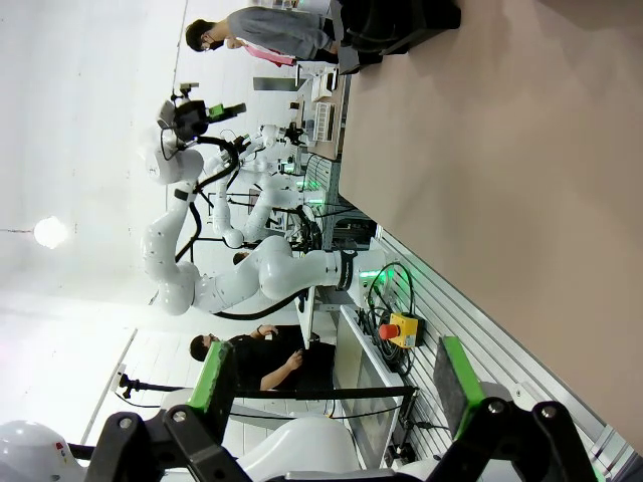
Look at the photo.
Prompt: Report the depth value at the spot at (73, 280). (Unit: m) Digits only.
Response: 4.29

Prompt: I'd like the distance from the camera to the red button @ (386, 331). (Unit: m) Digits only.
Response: 0.86

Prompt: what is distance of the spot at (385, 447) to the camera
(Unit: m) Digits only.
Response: 0.89

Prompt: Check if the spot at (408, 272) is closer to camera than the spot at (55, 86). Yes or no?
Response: Yes.

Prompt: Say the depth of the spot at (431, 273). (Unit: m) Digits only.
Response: 0.85

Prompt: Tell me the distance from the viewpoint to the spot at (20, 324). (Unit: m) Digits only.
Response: 3.15

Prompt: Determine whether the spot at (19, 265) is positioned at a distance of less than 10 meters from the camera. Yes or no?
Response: Yes.

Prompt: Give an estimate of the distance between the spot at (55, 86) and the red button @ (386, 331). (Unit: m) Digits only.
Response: 5.65

